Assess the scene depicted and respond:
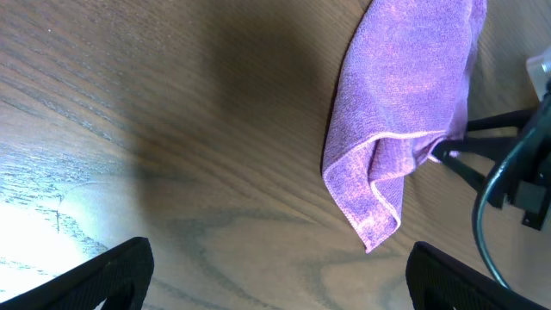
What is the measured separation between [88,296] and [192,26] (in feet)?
0.54

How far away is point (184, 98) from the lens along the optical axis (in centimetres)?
18.1

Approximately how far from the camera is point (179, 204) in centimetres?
18.3

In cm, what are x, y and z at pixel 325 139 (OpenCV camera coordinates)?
(4.0, -1.3, 23.5)

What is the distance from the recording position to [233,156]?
0.652 feet

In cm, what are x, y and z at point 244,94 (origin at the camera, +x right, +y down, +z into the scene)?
(-2.4, -4.3, 20.0)

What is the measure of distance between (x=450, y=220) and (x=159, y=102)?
0.33m

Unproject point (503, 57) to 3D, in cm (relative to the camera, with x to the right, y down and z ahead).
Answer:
(28.9, -12.6, 35.5)

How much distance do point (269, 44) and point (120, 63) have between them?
10.1cm

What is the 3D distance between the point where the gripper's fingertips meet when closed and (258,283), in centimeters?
13.5

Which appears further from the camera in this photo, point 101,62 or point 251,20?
point 251,20

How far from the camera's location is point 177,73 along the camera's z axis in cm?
17.9

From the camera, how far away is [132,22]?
16.5 centimetres

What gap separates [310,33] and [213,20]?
78 mm

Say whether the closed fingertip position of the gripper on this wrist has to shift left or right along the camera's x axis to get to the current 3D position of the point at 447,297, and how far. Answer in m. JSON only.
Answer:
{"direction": "right", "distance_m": 0.046}

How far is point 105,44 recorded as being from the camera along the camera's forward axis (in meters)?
0.16

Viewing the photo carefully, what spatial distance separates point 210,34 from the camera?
0.612 ft

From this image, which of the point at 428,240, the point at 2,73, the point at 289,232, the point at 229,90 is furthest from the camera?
the point at 428,240

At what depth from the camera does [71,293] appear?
2.37 inches

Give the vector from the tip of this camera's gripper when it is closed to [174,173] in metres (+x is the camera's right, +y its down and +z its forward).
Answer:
(-0.066, -0.022, 0.086)

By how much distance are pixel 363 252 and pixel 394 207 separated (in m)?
0.05

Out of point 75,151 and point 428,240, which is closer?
point 75,151

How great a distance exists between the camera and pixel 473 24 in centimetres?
31.5

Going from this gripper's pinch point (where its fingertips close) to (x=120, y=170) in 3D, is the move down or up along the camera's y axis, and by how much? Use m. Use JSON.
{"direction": "up", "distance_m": 0.024}

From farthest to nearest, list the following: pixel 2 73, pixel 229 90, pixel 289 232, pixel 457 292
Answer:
pixel 289 232 → pixel 229 90 → pixel 2 73 → pixel 457 292

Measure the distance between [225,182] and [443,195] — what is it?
0.25 m
